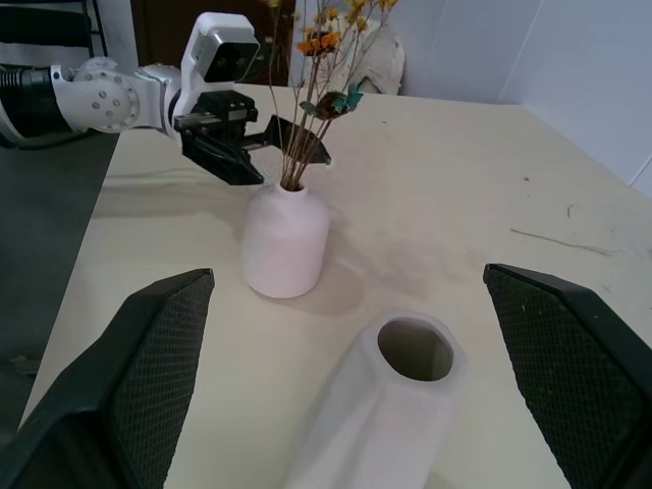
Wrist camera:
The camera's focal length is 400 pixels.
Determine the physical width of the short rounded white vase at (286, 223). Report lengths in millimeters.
67 mm

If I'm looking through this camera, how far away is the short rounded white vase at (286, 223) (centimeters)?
30.9 cm

